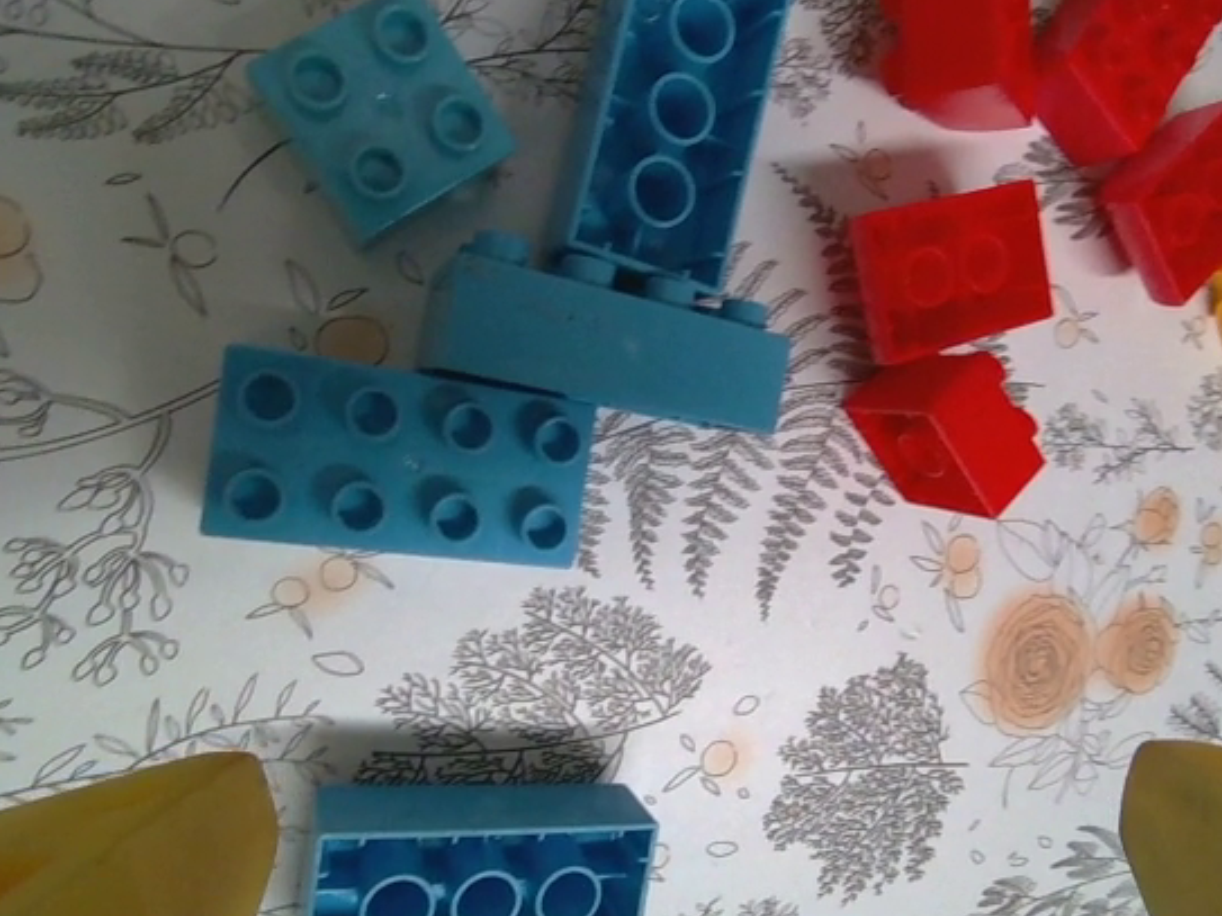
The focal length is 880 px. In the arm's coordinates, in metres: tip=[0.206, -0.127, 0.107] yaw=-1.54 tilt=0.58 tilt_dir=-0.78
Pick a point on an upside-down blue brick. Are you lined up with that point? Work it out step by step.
Upside-down blue brick: pixel (475, 908)
Where the gripper would land: (497, 607)
Offset right in the image: about -0.010 m
Offset up in the image: about -0.053 m
Image right, in the arm's axes = (cos(yaw), sin(yaw)) = (cos(-1.54), sin(-1.54)) = (0.031, -1.000)
Image up, in the arm's axes = (-sin(yaw), cos(yaw)) = (1.000, 0.031)
Move = offset right * image right + offset up * image up = -0.010 * (0.031, -1.000) + (-0.053) * (1.000, 0.031) = (-0.053, 0.008) m
New position = tip + move = (0.206, -0.127) + (-0.053, 0.008) = (0.153, -0.119) m
Length of the move = sqrt((-0.053)^2 + 0.008^2) = 0.054 m
Lined up (within 0.02 m)? 0.054 >= 0.02, so no
